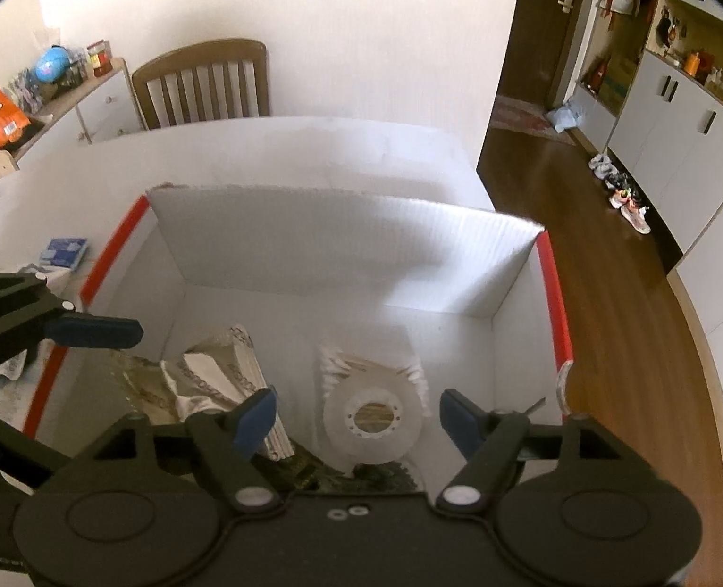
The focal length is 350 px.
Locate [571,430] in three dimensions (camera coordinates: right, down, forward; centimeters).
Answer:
(5.3, 3.4, 7.3)

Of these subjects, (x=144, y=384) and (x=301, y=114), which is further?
(x=301, y=114)

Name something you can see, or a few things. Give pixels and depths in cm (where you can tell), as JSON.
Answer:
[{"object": "wooden chair", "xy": [202, 86], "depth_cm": 83.4}, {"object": "sideboard", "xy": [61, 100]}, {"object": "white tape roll", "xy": [405, 411], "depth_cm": 19.4}, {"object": "white cardboard box", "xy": [344, 241], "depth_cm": 21.3}, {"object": "blue-and-white packet", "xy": [65, 253], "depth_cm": 27.7}]

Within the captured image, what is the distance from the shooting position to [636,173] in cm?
137.3

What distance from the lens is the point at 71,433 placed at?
13.0cm

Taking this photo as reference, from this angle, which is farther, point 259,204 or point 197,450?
point 259,204

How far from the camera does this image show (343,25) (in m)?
0.751

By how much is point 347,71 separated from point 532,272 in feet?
3.084

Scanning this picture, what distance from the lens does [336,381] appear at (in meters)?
0.208

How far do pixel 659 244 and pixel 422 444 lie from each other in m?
1.886

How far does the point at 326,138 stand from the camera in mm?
399

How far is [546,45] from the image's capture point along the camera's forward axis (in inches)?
67.64

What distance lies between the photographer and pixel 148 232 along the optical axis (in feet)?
0.654

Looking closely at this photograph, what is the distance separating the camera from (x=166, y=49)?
2.447ft

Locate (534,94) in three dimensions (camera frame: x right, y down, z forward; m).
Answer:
(1.253, -1.474, 2.044)

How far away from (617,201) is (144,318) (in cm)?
200.2

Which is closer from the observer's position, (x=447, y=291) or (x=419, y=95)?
(x=447, y=291)

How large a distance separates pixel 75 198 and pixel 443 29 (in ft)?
3.079
